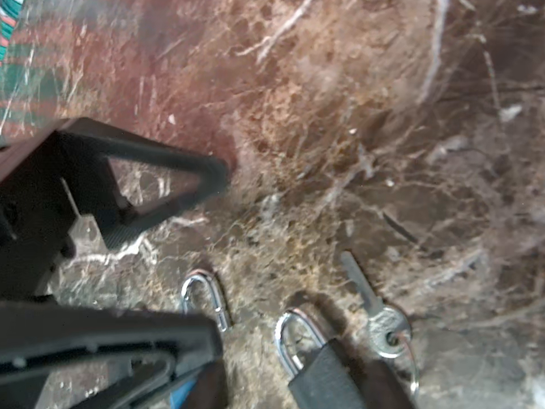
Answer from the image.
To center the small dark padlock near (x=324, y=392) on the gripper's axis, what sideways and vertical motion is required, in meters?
0.014 right, 0.053 down
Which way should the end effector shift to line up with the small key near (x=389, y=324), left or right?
right
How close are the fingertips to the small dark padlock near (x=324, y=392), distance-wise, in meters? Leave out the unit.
0.064
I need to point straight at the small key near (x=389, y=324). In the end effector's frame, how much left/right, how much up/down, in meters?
0.038 right, 0.026 down
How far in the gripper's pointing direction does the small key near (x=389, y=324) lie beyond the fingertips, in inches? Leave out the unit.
1.6
